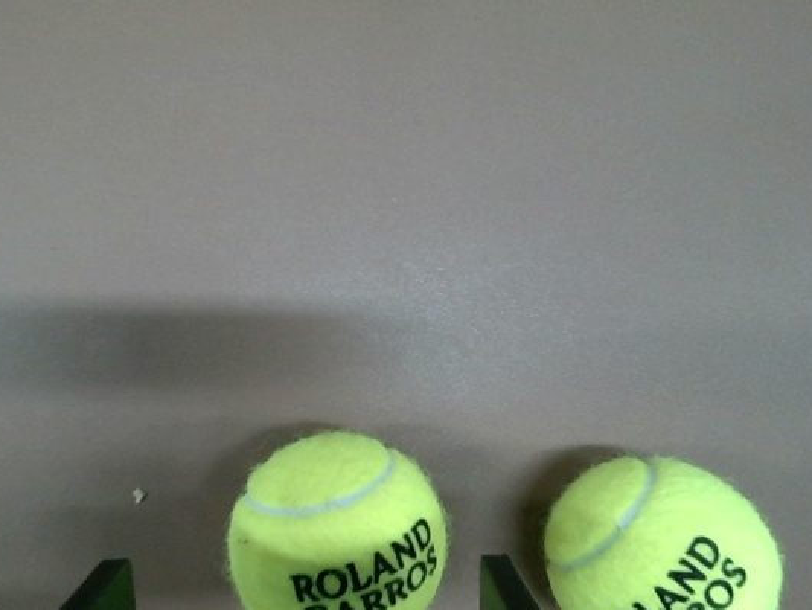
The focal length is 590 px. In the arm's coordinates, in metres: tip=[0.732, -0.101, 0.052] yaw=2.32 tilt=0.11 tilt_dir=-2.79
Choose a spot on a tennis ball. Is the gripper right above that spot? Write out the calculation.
Tennis ball: at (337, 532)
Going straight down, the gripper lands at: (307, 570)
Error right in the picture ≈ 0.009 m
Error up in the picture ≈ 0.011 m
Picture right, in the arm's axes = (cos(yaw), sin(yaw)) = (cos(2.32), sin(2.32)) = (-0.681, 0.732)
Picture up, in the arm's axes = (-sin(yaw), cos(yaw)) = (-0.732, -0.681)
Move = error right · picture right + error up · picture up = 0.009 · (-0.681, 0.732) + 0.011 · (-0.732, -0.681) = (-0.014, -0.001) m
New position = tip + move = (0.732, -0.101) + (-0.014, -0.001) = (0.718, -0.102) m
Distance to move = √((-0.014)² + (-0.001)²) = 0.014 m
Lined up (within 0.02 m)? 0.014 < 0.02, so yes
